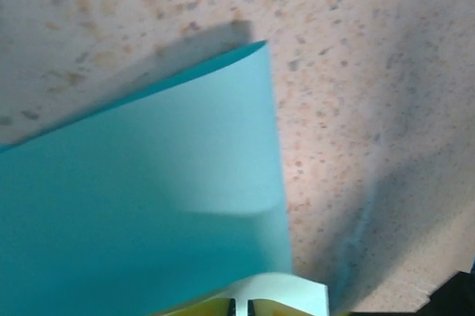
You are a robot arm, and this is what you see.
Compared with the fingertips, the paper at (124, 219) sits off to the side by 26 millimeters to the left.
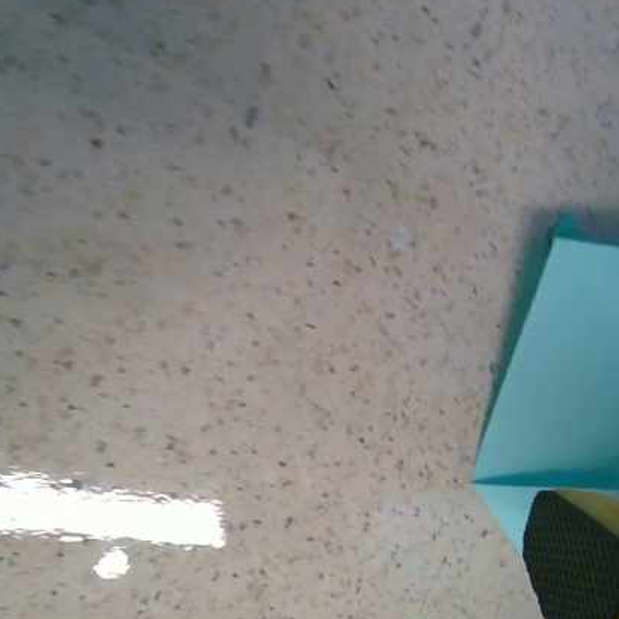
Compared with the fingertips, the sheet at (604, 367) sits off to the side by 147 millimeters to the right.
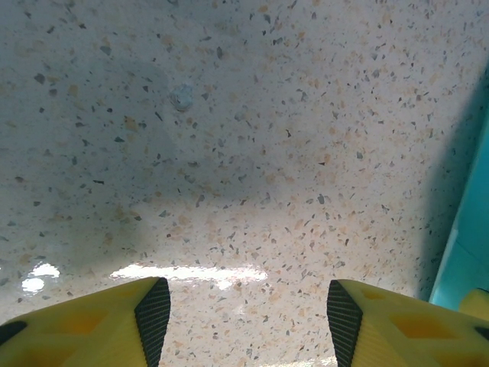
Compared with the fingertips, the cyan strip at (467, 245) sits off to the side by 108 millimeters to the right.
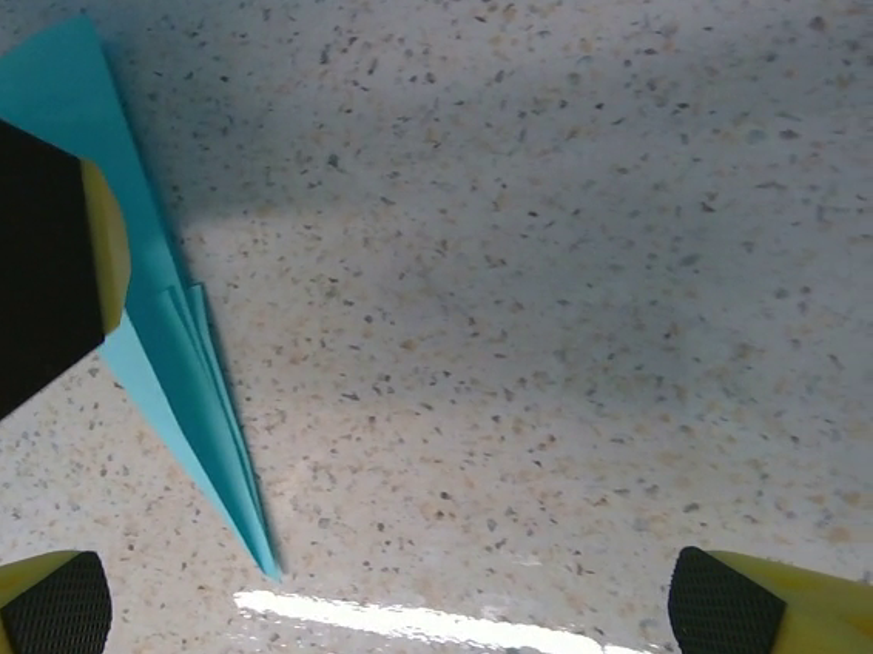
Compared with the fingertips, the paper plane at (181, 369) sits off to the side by 65 millimeters to the left.
